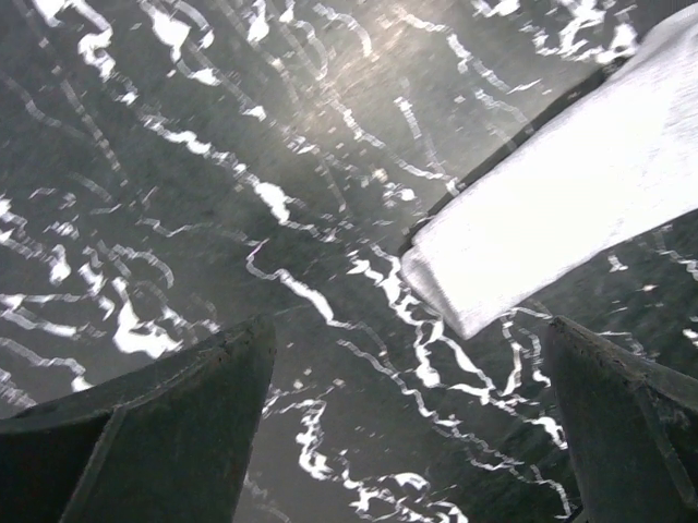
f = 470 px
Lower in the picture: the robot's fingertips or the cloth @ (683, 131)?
the robot's fingertips
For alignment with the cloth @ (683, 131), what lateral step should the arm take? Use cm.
17.6 centimetres right
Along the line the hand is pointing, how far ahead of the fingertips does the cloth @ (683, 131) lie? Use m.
0.180 metres
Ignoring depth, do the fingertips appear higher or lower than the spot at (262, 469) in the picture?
higher
